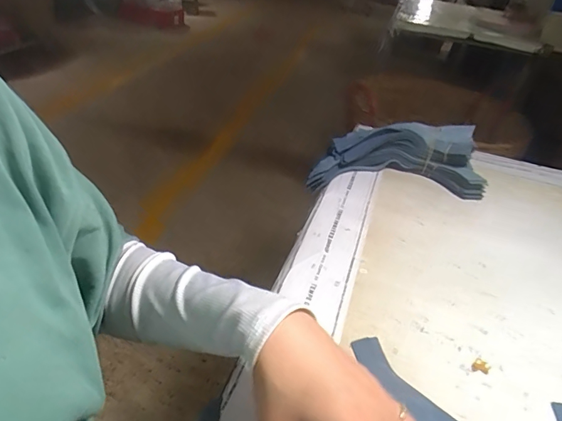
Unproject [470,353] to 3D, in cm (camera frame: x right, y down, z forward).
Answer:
(16.7, 12.6, 36.1)

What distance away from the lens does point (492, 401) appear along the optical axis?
327mm

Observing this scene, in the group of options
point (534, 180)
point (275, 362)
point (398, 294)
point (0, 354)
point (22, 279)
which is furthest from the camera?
point (534, 180)

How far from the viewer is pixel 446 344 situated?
0.368 metres

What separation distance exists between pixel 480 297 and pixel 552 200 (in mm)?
277

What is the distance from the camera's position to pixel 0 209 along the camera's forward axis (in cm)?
19.4

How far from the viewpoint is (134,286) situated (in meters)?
0.330

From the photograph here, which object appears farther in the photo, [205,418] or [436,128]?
[436,128]

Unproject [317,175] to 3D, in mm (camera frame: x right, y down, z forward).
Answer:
(51, -50, 578)

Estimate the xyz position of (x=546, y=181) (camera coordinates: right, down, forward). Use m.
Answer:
(0.418, -0.046, 0.649)

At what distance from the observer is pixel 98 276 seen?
305mm

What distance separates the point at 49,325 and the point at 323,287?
263 millimetres

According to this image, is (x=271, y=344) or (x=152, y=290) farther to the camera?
(x=152, y=290)

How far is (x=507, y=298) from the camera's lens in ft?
1.389

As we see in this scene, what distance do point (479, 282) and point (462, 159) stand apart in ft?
0.648

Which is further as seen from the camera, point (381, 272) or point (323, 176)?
point (323, 176)

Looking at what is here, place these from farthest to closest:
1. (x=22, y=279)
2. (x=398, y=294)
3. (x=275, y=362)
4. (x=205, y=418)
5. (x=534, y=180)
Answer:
1. (x=534, y=180)
2. (x=398, y=294)
3. (x=205, y=418)
4. (x=275, y=362)
5. (x=22, y=279)

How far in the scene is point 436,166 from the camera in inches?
23.11

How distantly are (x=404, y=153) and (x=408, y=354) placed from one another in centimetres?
32.4

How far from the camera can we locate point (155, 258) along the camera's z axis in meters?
0.352

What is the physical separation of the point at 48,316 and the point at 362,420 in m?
0.171

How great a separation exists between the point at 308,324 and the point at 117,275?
0.178 meters

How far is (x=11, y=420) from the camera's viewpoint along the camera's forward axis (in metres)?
0.159
